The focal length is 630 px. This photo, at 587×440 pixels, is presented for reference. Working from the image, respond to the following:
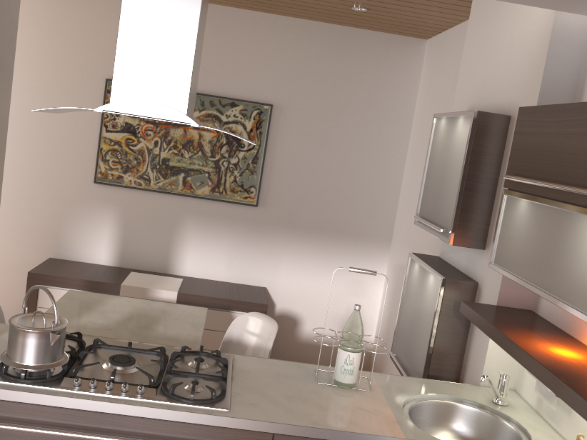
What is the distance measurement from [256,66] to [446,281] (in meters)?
2.62

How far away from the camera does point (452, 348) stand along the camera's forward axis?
291 centimetres

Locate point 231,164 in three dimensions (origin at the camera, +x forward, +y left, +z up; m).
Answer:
(4.90, 0.48, 0.43)

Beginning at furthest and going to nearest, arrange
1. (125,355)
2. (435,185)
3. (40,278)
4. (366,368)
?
(366,368), (40,278), (435,185), (125,355)

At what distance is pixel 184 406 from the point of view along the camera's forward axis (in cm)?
205

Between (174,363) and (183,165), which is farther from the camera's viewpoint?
(183,165)

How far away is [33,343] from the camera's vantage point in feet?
6.66

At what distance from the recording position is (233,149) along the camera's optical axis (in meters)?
4.88

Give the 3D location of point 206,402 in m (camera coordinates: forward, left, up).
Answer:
(2.08, 0.29, -0.60)

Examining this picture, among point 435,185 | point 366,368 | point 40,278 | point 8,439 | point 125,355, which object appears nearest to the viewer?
point 8,439

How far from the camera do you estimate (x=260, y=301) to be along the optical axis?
180 inches

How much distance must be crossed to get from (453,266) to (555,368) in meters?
1.31

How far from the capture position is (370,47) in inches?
191

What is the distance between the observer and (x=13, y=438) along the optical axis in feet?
6.52

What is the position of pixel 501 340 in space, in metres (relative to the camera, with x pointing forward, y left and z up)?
(2.22, -0.72, -0.42)

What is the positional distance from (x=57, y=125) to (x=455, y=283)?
10.9ft

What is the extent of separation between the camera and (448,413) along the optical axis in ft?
8.23

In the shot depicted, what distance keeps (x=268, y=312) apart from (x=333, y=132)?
5.00ft

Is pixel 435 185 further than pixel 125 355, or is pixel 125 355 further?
pixel 435 185

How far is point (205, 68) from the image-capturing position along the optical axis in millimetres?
4794

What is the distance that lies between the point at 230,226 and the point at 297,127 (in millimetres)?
938

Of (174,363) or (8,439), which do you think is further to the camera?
(174,363)

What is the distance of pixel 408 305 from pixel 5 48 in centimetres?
224
